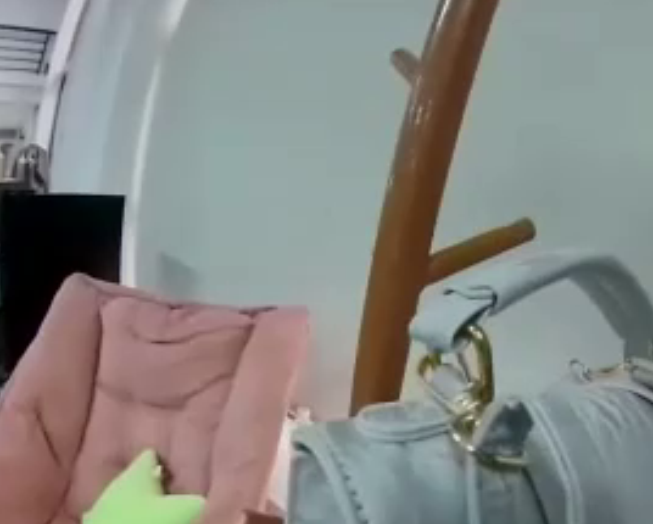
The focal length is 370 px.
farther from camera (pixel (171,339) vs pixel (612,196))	pixel (171,339)
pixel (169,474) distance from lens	73 centimetres
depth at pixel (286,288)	109 centimetres
